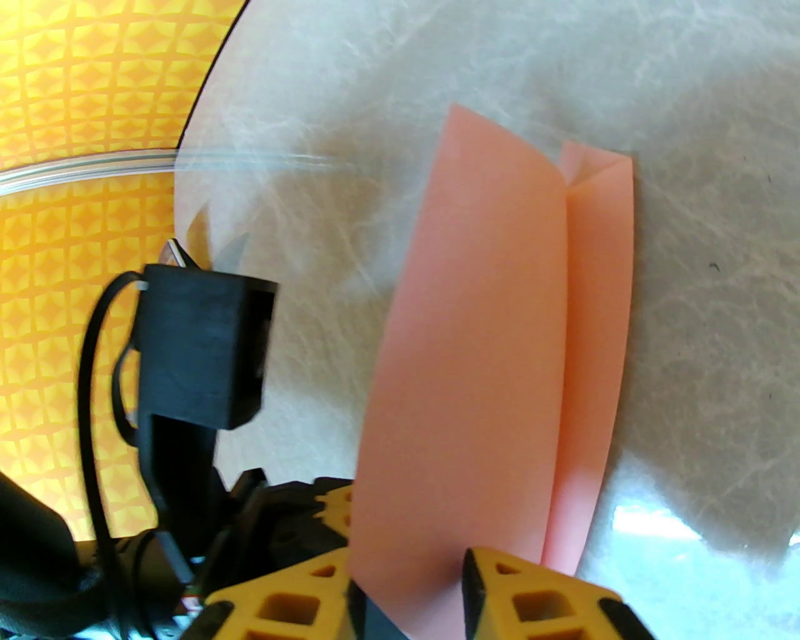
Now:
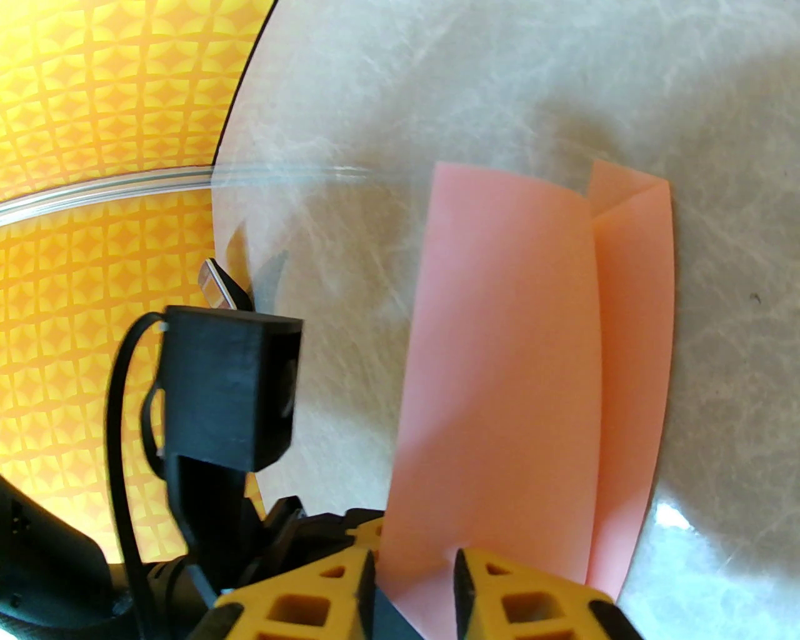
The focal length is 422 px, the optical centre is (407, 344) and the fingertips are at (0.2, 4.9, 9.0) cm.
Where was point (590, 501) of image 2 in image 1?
[550, 466]
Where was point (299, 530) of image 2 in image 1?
[267, 497]
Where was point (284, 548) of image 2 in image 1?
[253, 516]
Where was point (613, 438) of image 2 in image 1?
[577, 401]
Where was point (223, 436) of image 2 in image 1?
[199, 392]
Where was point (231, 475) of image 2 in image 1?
[201, 440]
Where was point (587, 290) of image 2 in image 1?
[554, 256]
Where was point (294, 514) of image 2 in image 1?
[258, 485]
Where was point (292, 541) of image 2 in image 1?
[261, 509]
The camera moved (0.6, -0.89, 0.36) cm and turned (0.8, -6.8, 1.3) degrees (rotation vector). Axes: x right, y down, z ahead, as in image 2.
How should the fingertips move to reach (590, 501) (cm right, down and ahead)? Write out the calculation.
Same point in image 1: (550, 466)
Lens distortion: too large to triangulate
Depth by eye ≈ 9.4 cm
Right of the camera ≈ 4.6 cm
Down from the camera ≈ 4.0 cm
Offset = (right, down, depth) - fingertips = (4.6, 4.0, 9.4) - (0.2, 4.9, 9.0) = (4.4, -0.9, 0.4) cm
Is that point where the fingertips would close? maybe
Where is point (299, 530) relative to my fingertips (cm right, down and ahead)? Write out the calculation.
Same point in image 1: (267, 497)
Lens distortion: too large to triangulate
Depth by eye ≈ 13.4 cm
Right of the camera ≈ -3.8 cm
Down from the camera ≈ 6.5 cm
Offset = (right, down, depth) - fingertips = (-3.8, 6.5, 13.4) - (0.2, 4.9, 9.0) = (-4.0, 1.6, 4.4) cm
Is that point where the fingertips would close? no
